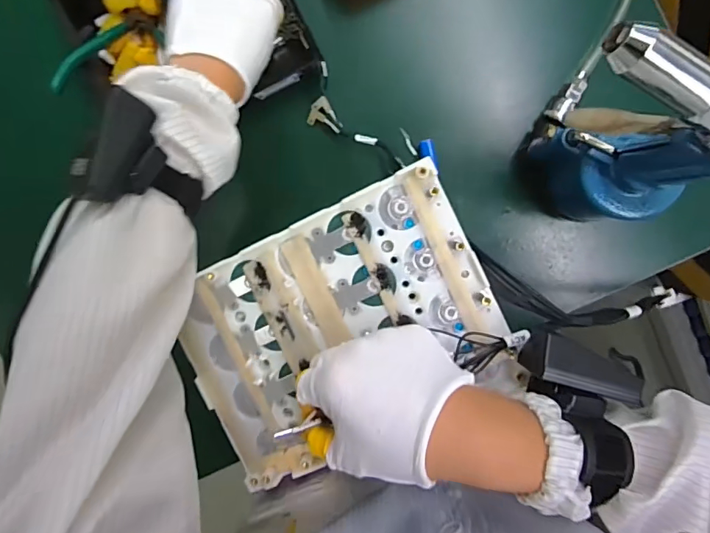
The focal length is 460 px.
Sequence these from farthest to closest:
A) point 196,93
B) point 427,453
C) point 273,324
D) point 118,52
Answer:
1. point 118,52
2. point 273,324
3. point 196,93
4. point 427,453

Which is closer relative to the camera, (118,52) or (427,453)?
(427,453)

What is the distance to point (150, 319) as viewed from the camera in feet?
0.93

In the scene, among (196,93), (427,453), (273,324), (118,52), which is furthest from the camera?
(118,52)

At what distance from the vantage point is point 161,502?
0.830 feet

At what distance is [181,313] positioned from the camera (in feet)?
1.03

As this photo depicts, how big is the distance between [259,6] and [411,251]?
0.23 m

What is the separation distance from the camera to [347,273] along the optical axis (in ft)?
1.15

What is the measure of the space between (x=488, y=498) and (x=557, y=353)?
0.460 ft

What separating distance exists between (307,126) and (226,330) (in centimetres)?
23.9

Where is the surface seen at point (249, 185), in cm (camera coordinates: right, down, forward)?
(-12.3, -9.3, 52.9)

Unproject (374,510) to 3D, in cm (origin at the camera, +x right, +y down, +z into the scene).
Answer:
(1.6, 20.6, 39.1)

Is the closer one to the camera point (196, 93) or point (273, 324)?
point (196, 93)

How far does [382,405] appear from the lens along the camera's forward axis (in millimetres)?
274

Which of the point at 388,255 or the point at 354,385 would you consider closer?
the point at 354,385

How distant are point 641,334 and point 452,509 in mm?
762

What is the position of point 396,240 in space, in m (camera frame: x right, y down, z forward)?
(0.030, -0.019, 0.345)

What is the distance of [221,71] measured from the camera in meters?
0.36

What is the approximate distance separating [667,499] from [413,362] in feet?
0.54

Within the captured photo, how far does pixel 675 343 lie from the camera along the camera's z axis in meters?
0.84

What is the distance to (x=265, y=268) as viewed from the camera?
352 mm

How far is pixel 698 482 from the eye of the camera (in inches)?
10.78

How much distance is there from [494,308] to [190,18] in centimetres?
32.1
